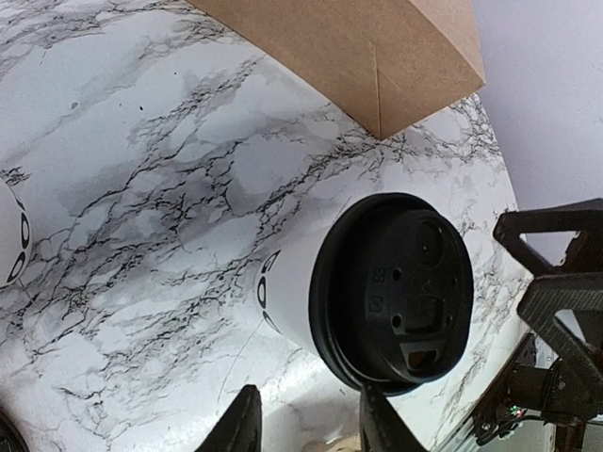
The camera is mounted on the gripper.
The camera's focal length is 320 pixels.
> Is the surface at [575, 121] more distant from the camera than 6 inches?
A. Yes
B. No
A
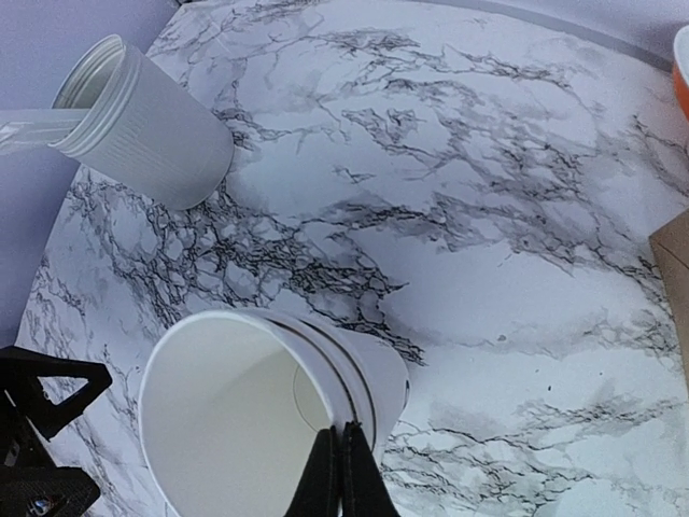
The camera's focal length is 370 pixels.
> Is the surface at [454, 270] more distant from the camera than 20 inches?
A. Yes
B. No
B
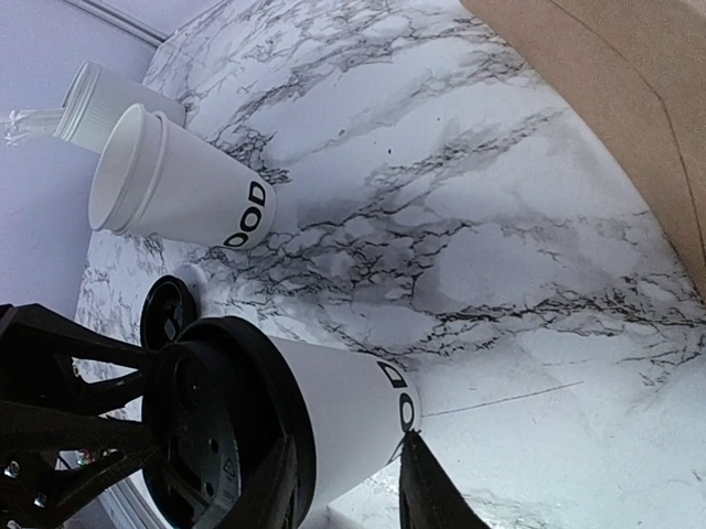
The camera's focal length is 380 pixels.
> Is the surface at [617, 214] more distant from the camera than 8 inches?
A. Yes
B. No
B
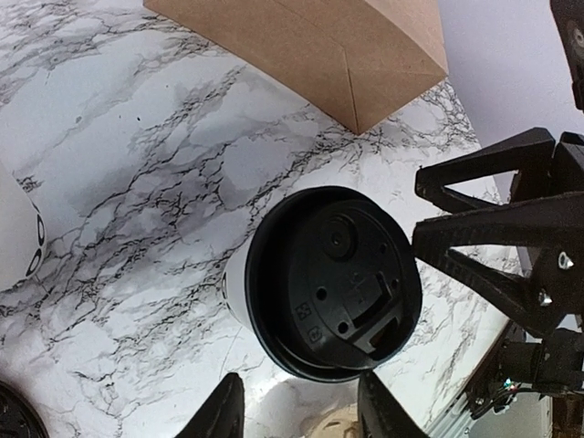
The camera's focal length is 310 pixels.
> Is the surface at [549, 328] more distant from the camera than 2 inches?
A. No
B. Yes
B
